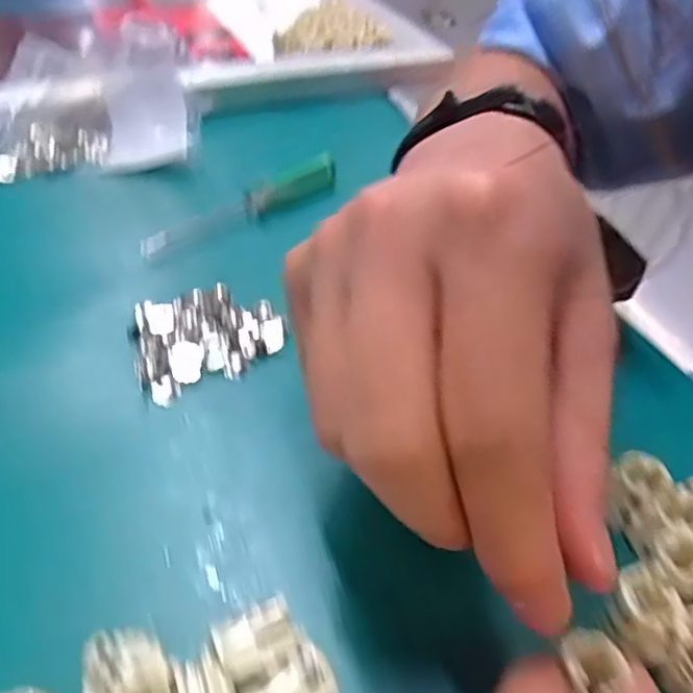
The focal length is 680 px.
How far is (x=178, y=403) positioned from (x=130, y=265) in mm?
100

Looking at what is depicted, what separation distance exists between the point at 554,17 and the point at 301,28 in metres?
0.212

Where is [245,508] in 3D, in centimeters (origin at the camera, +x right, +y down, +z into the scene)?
(-3.3, 5.2, 21.8)

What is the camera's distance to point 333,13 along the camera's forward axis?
50.8 centimetres

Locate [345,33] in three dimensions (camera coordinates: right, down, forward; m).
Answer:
(-0.002, -0.226, 0.488)

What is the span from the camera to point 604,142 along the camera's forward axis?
346 millimetres

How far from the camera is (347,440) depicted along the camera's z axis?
5.79 inches

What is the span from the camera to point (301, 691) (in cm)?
16.4

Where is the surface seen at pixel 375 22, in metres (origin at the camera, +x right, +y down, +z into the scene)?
(0.020, -0.240, 0.501)

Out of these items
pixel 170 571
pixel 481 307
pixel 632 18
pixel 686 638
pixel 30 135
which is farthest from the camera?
pixel 30 135

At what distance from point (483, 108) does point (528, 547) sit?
0.171m

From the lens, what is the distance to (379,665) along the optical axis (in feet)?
0.663

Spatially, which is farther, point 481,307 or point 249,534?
point 249,534

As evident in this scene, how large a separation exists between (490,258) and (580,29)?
233 millimetres

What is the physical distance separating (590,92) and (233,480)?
25.1 cm

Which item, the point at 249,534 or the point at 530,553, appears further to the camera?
the point at 249,534

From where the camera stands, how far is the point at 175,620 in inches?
7.40

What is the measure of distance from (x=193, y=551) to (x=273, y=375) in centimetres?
7.9

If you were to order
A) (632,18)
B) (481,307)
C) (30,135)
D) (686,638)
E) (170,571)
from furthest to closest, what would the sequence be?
1. (30,135)
2. (632,18)
3. (170,571)
4. (686,638)
5. (481,307)

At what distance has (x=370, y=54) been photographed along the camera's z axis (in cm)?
46.7

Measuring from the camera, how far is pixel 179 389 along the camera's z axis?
0.829ft

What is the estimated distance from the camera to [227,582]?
0.648 feet

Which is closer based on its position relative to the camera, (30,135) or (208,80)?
(30,135)
